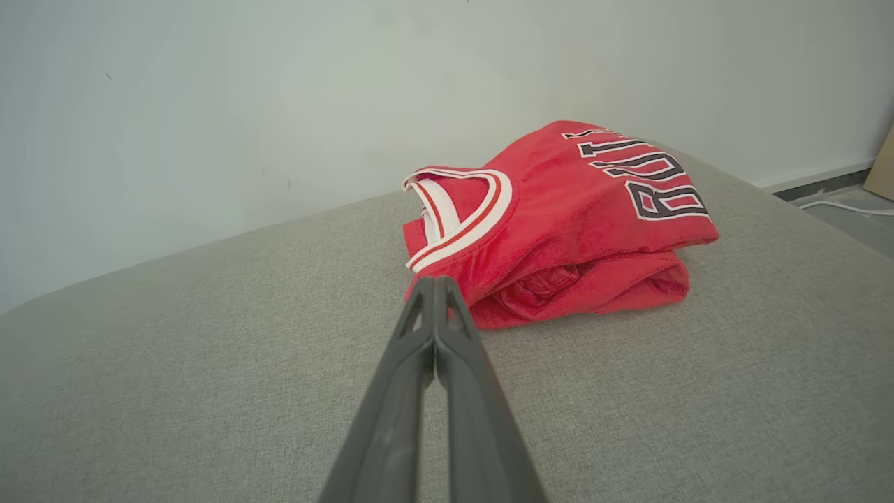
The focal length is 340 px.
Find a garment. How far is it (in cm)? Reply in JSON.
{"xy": [554, 228], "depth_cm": 19.8}
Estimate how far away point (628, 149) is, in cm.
25.7
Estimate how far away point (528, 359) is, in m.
0.213
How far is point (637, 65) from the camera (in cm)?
60.5
